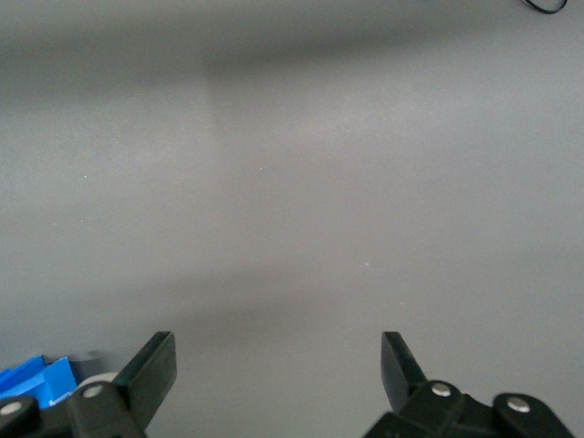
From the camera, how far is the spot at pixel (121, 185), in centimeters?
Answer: Estimated at 54.0cm.
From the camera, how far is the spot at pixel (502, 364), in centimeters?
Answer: Estimated at 57.7cm.
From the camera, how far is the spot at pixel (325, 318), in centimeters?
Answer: Estimated at 56.8cm.
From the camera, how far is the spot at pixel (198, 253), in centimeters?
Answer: Estimated at 55.4cm.
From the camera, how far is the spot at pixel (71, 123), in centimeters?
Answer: Estimated at 52.7cm.
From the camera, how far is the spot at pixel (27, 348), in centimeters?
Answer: Estimated at 57.8cm.
